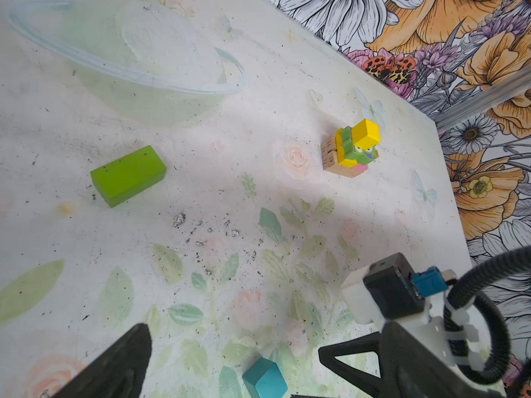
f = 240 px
1. If I wanted my jaws lined up with the lime green block at x=136, y=171, how far would I slide sideways?
Should be 12.7cm to the left.
2. To get my fingers lined up with the yellow cube at x=365, y=133, which way and how far do I move sideways?
15.6cm to the right to line up with the yellow cube at x=365, y=133.
3. Would the yellow cube at x=365, y=133 remain out ahead of the end effector after it moves 58cm forward? Return a boolean.
false
4. Tell me whether the jaws would still fall short of the lime green block at x=136, y=171 once pushed 9.5cm along their axis. Return a boolean.
true
5. How far above or below the gripper's pointing line does the yellow cube at x=365, y=133 sit in the in-hand camera?
Move 1.3cm up.
